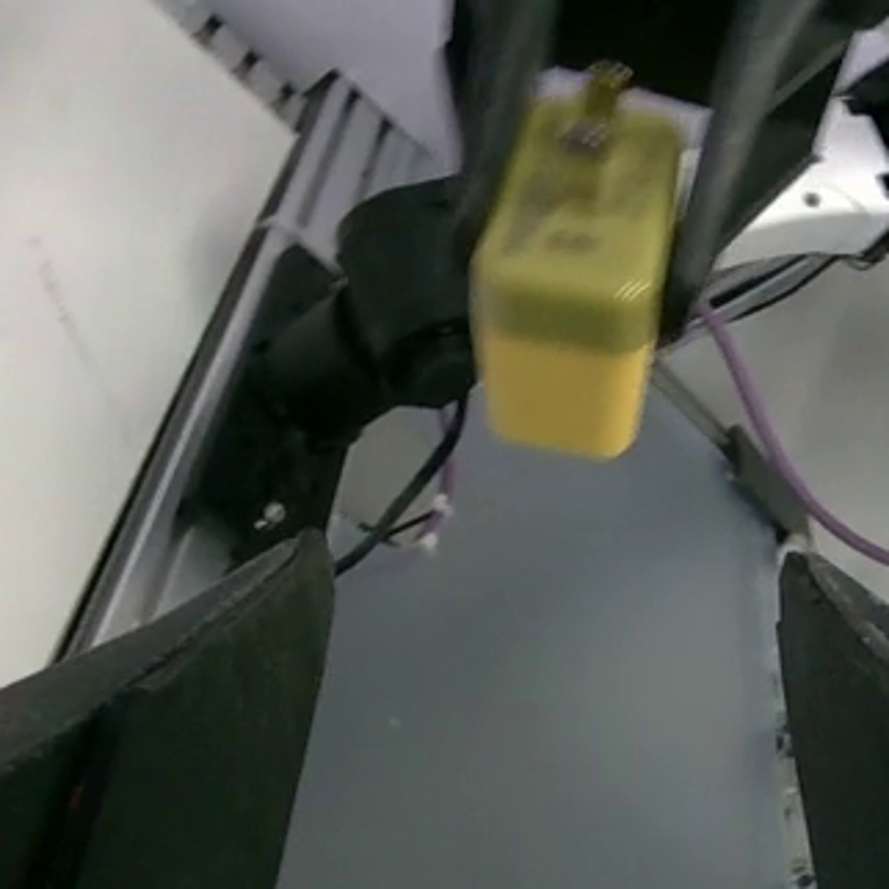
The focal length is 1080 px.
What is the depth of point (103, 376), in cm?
46.8
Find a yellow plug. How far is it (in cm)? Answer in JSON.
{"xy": [572, 255], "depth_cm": 15.3}
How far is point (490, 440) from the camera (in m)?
0.688
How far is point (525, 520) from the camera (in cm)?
67.9
